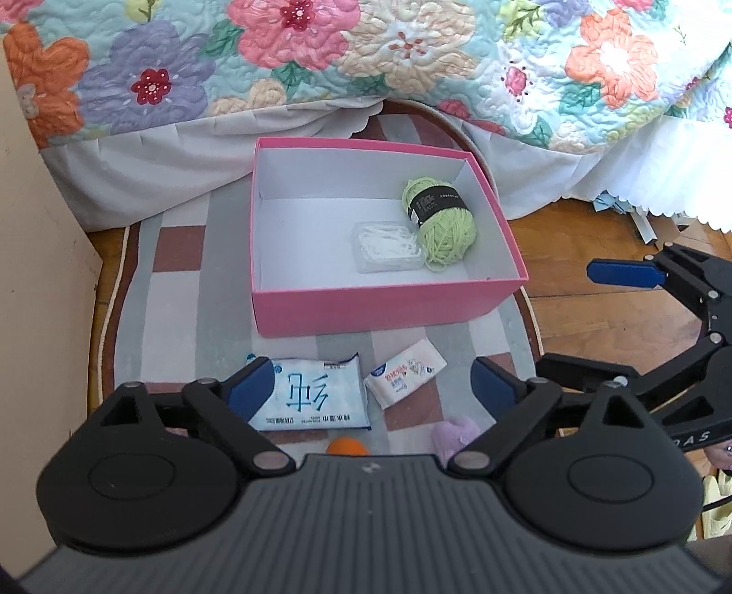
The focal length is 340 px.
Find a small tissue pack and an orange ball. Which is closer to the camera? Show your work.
Small tissue pack: at (405, 373), depth ≈ 35.5 cm
Orange ball: at (347, 447), depth ≈ 29.2 cm
Compare the depths: 29.2 < 35.5
Answer: orange ball
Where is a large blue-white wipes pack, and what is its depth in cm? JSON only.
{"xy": [316, 395], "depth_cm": 32.4}
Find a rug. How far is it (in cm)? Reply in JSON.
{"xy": [183, 283], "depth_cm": 36.4}
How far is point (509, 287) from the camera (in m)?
0.350
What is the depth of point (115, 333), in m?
0.311
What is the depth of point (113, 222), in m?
0.357
